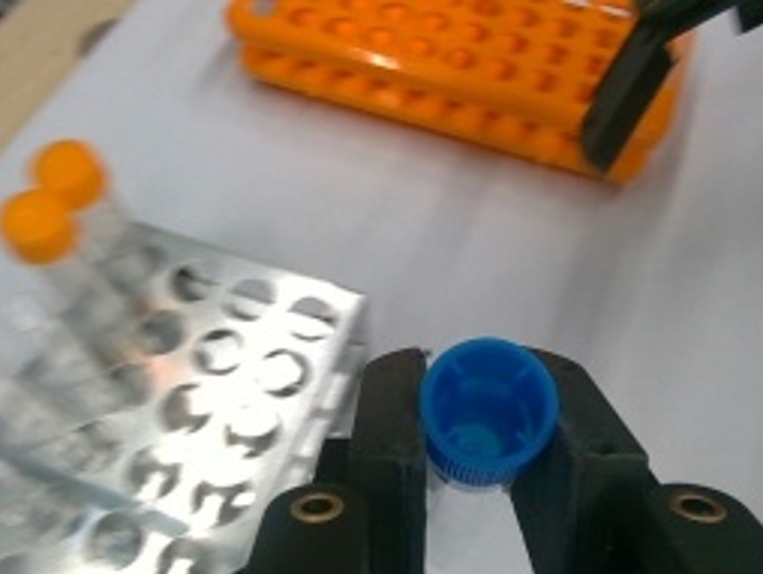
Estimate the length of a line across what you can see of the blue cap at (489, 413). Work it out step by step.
Physical size ≈ 2.0 cm
Edge pixels: (489, 338), (489, 485)
Size in pixels = 485 − 338 = 147 px
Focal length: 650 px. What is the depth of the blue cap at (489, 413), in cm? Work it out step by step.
Distance from the camera = focal length × physical size ÷ size in pixels = 650 × 2.0 ÷ 147 = 8.8 cm
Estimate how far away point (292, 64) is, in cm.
36.8
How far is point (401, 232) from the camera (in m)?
0.345
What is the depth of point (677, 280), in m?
0.335
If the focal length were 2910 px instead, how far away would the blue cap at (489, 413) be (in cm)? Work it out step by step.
Distance from the camera = focal length × physical size ÷ size in pixels = 2910 × 2.0 ÷ 147 = 39.6 cm
